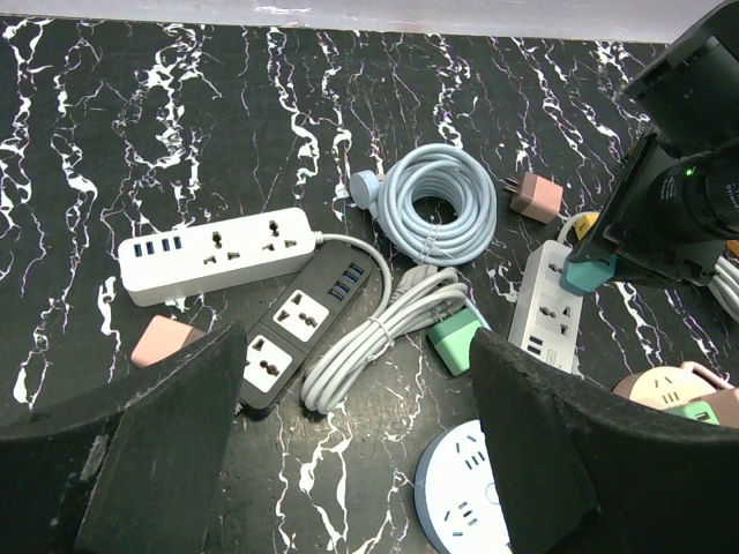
<question>How far apart sideways are the gripper tips and the white power strip at (211, 256), and in what direction?</question>
<answer>123 mm to the left</answer>
<question>Is the green adapter at (450, 335) left or right of the robot hand?</question>
<answer>right</answer>
<question>How far does the arm still need to advance before the fingertips are even with the green adapter at (450, 335)?</question>
<answer>about 131 mm</answer>
